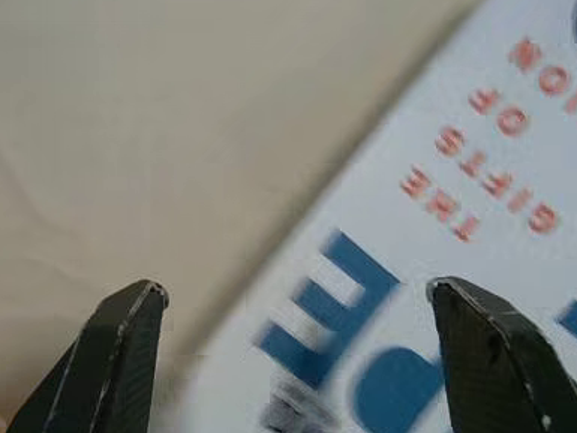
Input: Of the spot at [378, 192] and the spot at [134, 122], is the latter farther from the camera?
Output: Yes.
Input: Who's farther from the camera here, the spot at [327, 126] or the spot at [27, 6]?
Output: The spot at [27, 6].
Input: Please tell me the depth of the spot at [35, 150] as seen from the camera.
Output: About 259mm.
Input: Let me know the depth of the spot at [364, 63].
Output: About 237mm.
